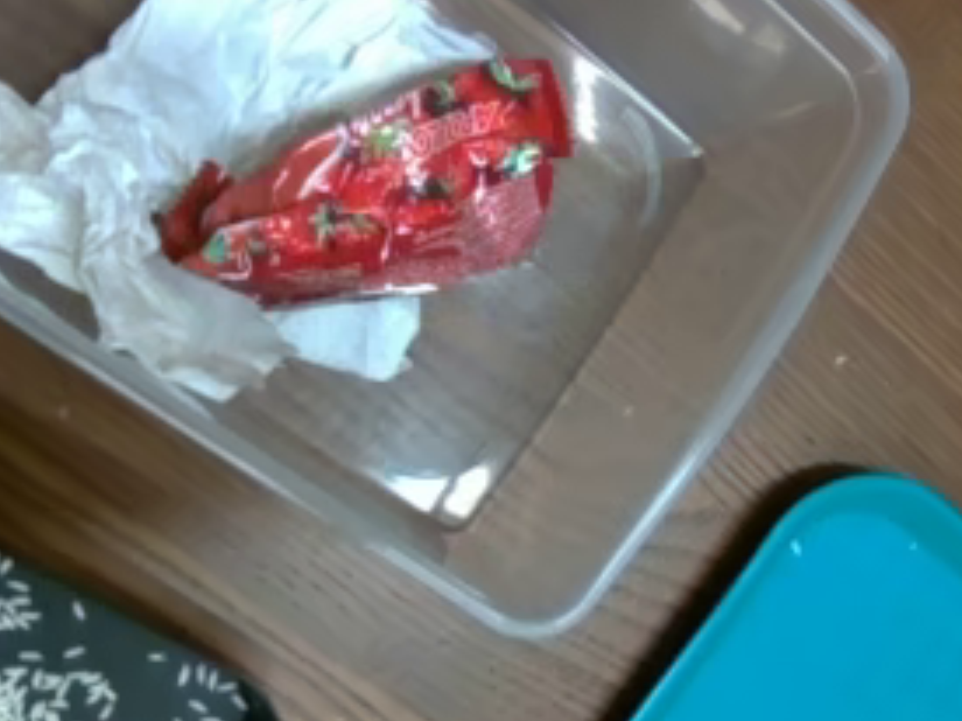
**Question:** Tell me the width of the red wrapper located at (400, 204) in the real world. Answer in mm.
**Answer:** Around 46 mm across.

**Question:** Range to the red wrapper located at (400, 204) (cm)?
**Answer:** It's 30.8 cm away.

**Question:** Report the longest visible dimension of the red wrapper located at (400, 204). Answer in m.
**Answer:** 0.114 m, roughly.

